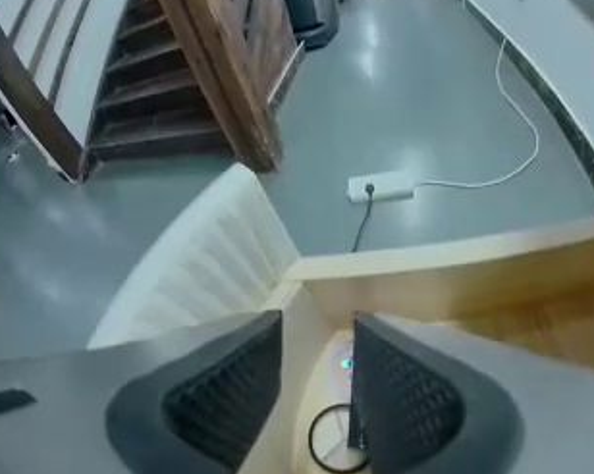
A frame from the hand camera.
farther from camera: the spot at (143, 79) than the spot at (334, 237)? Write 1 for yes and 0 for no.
1

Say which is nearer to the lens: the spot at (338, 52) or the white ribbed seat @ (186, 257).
white ribbed seat @ (186, 257)

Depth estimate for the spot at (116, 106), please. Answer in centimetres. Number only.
162

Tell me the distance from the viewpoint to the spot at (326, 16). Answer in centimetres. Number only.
181

